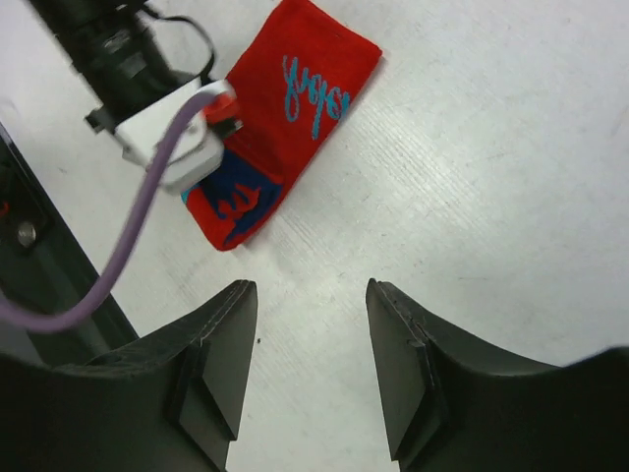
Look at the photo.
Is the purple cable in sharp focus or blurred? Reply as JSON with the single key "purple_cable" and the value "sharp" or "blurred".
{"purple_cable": "blurred"}
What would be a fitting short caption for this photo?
Gripper above a red fabric item on a pale surface
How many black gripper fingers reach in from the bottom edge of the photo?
Two fingers
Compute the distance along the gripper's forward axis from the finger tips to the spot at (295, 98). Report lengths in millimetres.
~246 mm.
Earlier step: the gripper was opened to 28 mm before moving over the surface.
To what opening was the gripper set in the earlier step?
The gripper was opened to 28 mm.
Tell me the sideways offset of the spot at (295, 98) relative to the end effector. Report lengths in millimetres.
Left: 13 mm.
